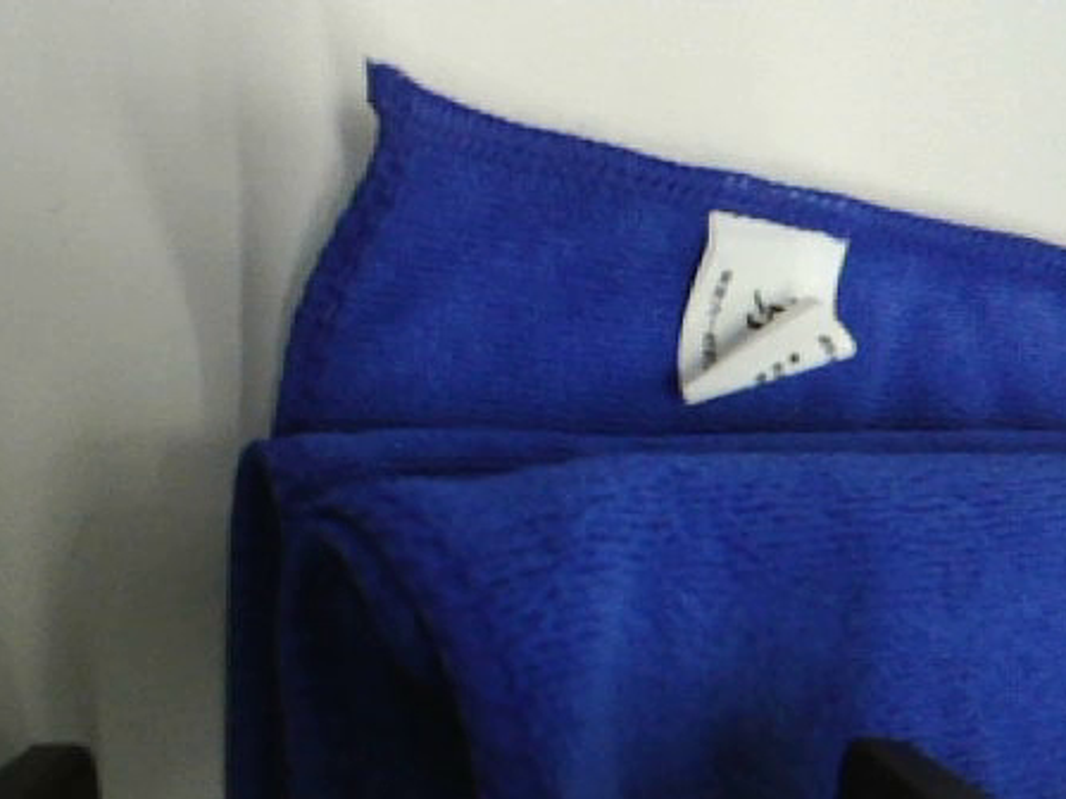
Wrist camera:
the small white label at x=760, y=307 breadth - 0.8 inches.
